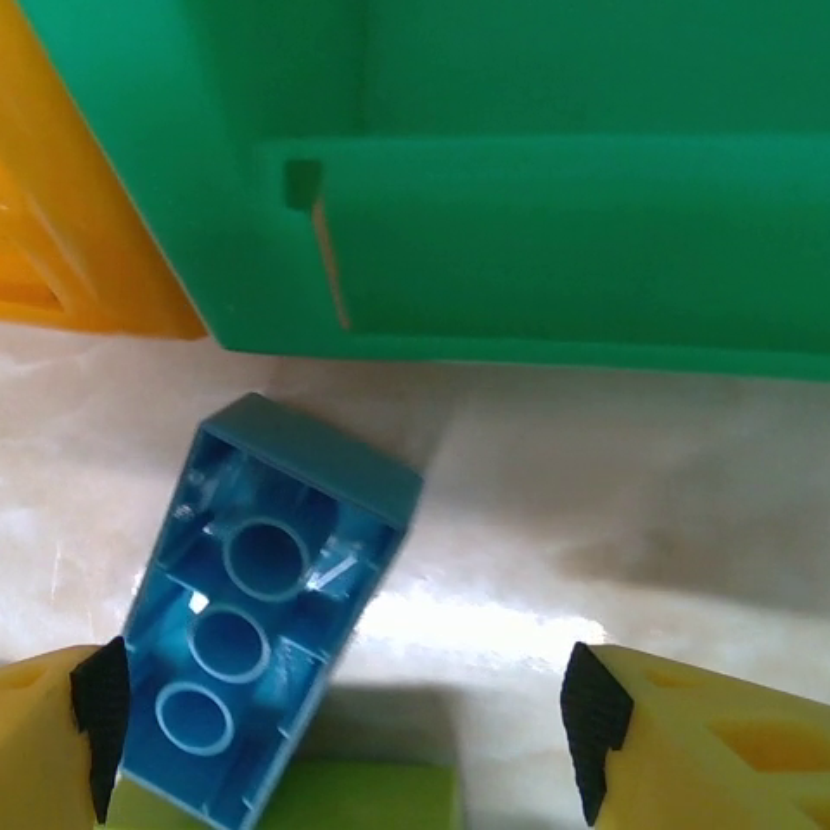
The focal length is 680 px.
Between the square lime green brick @ (322, 794) and the green container @ (602, 182), the object the gripper's fingertips would have to travel a shorter distance to reach is the square lime green brick.
Vertical direction in the photo, the blue lego @ (287, 523) to the square lime green brick @ (322, 794): down.
In this photo, the way the green container @ (602, 182) must go, left or right, to reach the blue lego @ (287, 523) is left.
